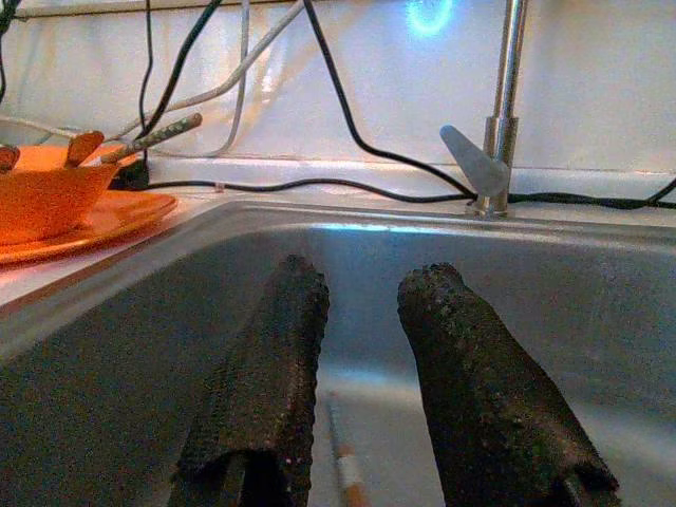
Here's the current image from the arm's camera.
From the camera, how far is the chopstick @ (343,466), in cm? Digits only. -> 34.3
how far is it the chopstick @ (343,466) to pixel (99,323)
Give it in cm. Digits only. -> 21.9
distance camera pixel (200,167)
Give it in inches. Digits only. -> 19.7
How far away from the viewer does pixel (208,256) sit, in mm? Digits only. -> 342
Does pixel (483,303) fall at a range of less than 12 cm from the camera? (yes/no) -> yes
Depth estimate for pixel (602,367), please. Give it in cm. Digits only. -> 35.0
